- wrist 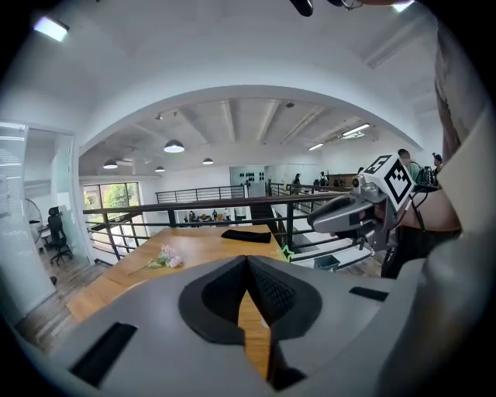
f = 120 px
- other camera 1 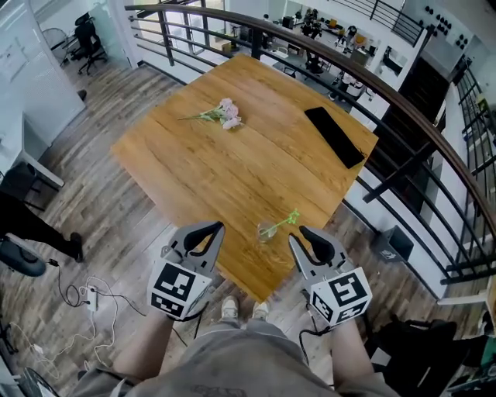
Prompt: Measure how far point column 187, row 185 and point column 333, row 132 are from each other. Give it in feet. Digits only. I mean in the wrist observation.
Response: 26.2

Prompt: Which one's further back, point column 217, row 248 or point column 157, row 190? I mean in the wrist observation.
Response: point column 157, row 190

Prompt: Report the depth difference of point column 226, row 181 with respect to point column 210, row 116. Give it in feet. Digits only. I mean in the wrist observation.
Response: 10.1

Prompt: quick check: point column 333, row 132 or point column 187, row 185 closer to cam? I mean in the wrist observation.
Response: point column 333, row 132

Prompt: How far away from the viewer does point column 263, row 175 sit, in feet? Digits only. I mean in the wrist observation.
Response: 22.2

